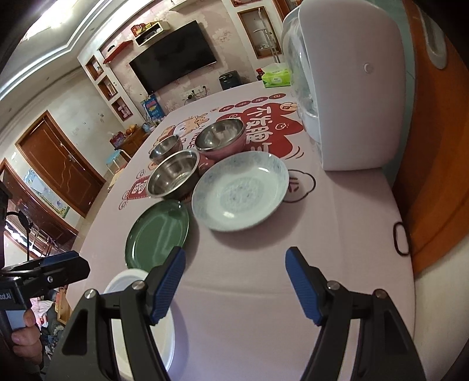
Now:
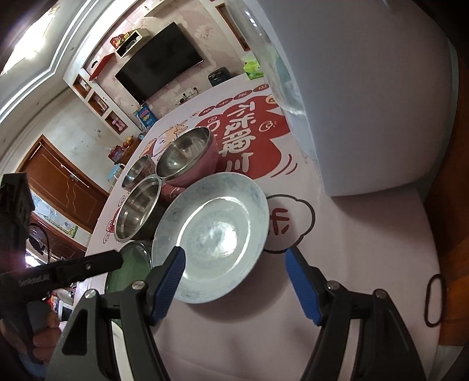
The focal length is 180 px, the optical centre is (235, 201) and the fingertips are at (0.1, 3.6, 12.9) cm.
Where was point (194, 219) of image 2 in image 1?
[226, 181]
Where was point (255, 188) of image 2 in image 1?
[277, 161]
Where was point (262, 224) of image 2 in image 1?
[282, 182]
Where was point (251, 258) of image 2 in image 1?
[272, 206]
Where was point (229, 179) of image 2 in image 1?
[257, 156]
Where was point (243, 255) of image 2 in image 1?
[266, 203]
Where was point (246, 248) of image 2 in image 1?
[269, 199]
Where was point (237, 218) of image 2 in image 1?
[262, 181]
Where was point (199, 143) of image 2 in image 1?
[231, 130]
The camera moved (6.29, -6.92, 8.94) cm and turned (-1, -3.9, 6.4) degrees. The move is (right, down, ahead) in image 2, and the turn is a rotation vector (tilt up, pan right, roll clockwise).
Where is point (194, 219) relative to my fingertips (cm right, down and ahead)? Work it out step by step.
Same point in image 1: (226, 181)
Lens distortion: small
Corrected for the turn = (226, 181) rotated by (1, 3.9, -6.4) degrees = (236, 178)
Parallax in x = 236 − 194 = 42 px
Pixels from centre = 236 − 235 = 1 px
Depth = (focal length × move right − pixels from centre × move ahead) ÷ parallax = (180 × 6.29 − 1 × 8.94) ÷ 42 = (1132.2 − 8.94) ÷ 42 = 1123.26 ÷ 42 = 26.7 cm
Right of the camera = (x − centre x) × depth ÷ focal length = (194 − 235) × 26.7 ÷ 180 = -6.1 cm
Down from the camera = (y − centre y) × depth ÷ focal length = (219 − 201) × 26.7 ÷ 180 = 2.7 cm
Offset = (right, down, depth) − fingertips = (-6.1, 2.7, 26.7) − (0.1, 3.6, 12.9) = (-6.2, -0.9, 13.8) cm
Between the fingers? no
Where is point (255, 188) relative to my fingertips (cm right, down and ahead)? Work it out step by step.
Same point in image 1: (277, 161)
Lens distortion: too large to triangulate
Estimated depth ≈ 20.8 cm
Right of the camera = (x − centre x) × depth ÷ focal length = (255 − 235) × 20.8 ÷ 180 = 2.3 cm
Down from the camera = (y − centre y) × depth ÷ focal length = (188 − 201) × 20.8 ÷ 180 = -1.5 cm
Offset = (right, down, depth) − fingertips = (2.3, -1.5, 20.8) − (0.1, 3.6, 12.9) = (2.2, -5.1, 7.9) cm
Between the fingers? no
